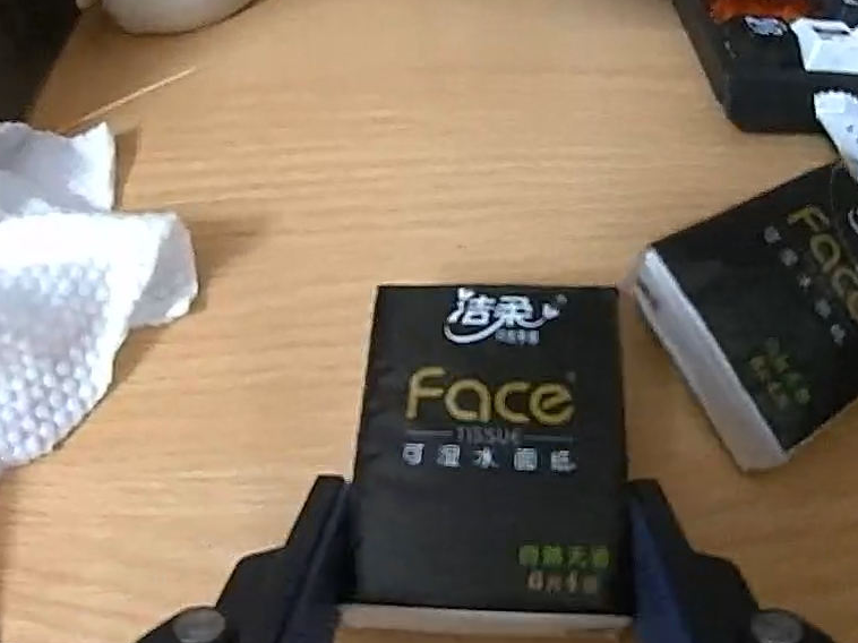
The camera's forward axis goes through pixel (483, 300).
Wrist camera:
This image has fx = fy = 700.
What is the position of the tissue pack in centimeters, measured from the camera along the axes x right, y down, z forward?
(0.2, 1.8, 11.8)
